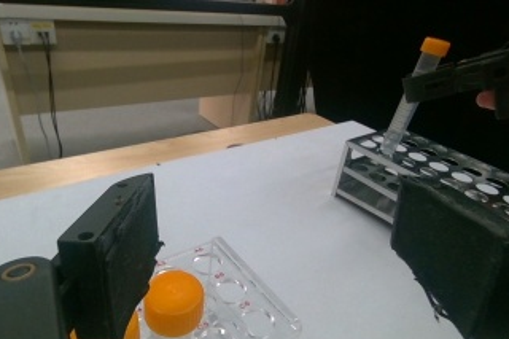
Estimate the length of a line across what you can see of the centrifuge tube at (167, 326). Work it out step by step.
True span ≈ 1.6 cm
Opposite edges: (148, 326), (196, 326)
Apparent span = 196 - 148 = 48 px
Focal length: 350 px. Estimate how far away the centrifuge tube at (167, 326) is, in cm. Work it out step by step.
Depth = focal length × true span / apparent span = 350 × 1.6 / 48 = 11.7 cm
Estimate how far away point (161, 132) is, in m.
2.113
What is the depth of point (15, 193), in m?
0.384
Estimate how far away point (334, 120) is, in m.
1.489
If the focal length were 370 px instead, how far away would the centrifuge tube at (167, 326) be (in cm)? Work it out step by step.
Depth = focal length × true span / apparent span = 370 × 1.6 / 48 = 12.3 cm
